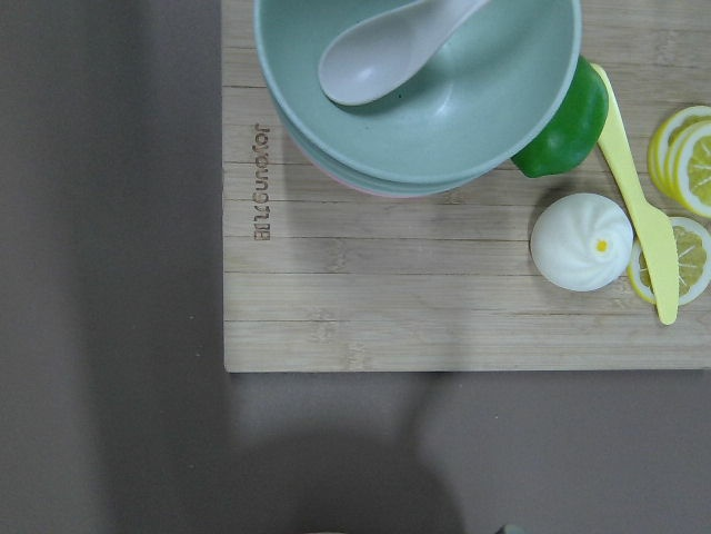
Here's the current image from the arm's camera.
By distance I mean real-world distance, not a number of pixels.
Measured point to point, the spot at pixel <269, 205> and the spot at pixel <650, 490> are 0.337 metres apart.
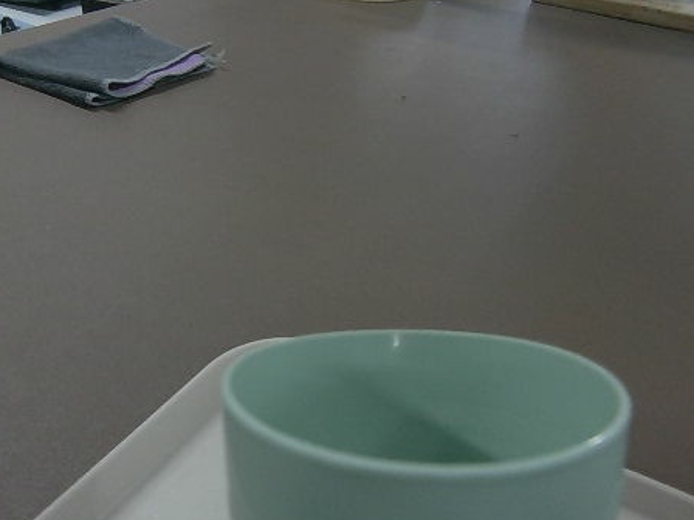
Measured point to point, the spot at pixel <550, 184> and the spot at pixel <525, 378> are 0.267 metres apart.
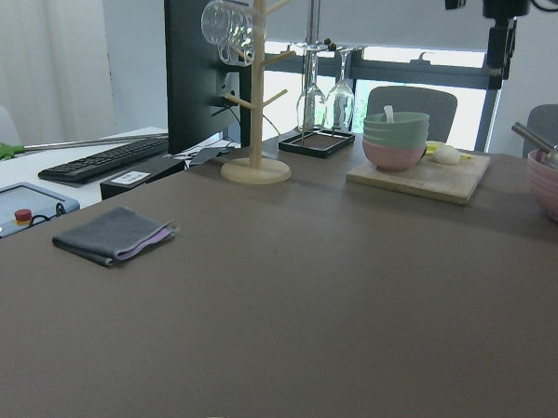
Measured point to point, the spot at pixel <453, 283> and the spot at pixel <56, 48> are 2.422 metres apart.
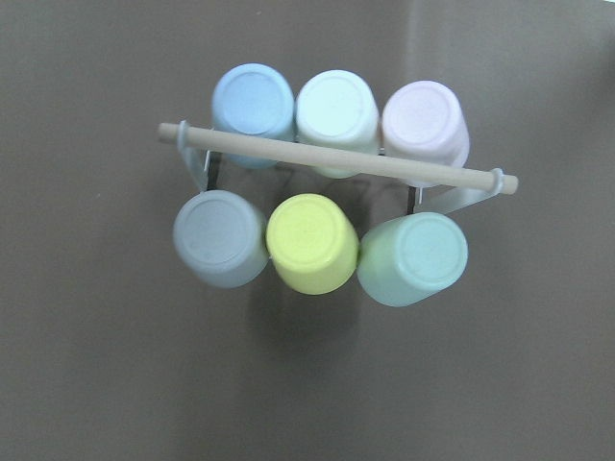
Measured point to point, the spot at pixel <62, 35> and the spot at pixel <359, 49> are 0.314 metres apart.
